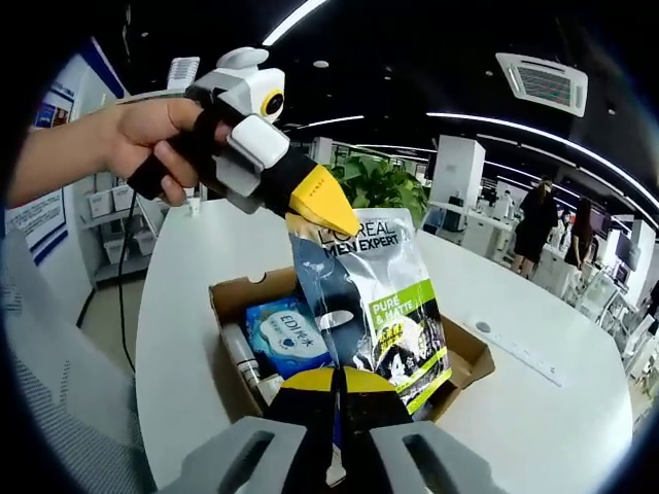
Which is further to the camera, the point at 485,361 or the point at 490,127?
the point at 490,127

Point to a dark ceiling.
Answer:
(432, 51)

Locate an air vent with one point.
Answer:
(541, 82)

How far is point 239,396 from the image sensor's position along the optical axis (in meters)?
0.21

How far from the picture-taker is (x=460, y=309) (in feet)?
1.47

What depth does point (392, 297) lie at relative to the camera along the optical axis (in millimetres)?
135

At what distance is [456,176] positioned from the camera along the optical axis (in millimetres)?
4551

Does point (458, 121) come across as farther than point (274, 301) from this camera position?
Yes

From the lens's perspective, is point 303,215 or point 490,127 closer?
point 303,215

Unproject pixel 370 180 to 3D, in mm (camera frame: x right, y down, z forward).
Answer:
(92, -236, 574)

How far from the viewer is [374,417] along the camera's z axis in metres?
0.06

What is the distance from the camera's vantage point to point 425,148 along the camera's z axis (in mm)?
5046

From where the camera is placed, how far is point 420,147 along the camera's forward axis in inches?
200.44

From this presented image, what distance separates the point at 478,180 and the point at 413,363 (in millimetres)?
6207

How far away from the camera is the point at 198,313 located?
33.2cm

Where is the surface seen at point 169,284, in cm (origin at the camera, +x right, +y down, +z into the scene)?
(-38.5, 4.5, 38.9)

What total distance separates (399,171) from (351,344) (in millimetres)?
618

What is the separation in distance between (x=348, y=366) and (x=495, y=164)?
7.02 meters

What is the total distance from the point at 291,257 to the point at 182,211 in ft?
3.01
